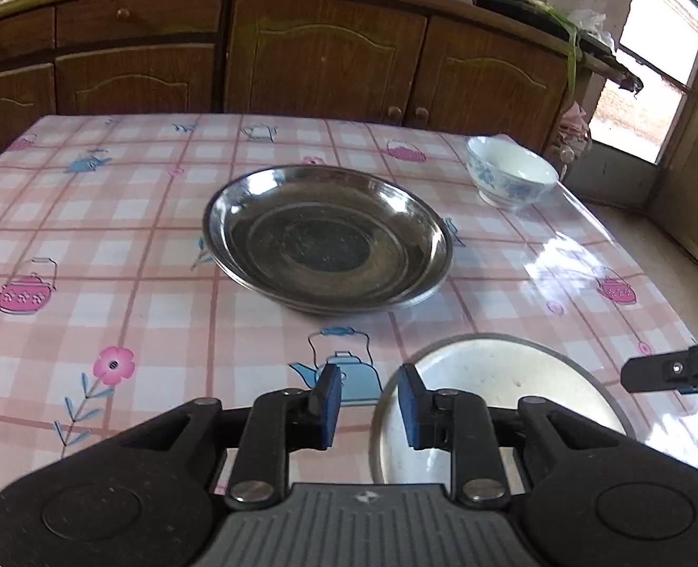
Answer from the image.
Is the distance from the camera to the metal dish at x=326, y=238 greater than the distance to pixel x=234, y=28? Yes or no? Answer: No.
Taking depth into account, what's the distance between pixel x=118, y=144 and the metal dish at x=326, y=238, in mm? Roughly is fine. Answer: 330 millimetres.
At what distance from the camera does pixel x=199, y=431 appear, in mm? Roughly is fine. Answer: 81 millimetres.
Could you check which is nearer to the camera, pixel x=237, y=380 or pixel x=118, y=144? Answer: Pixel x=237, y=380.
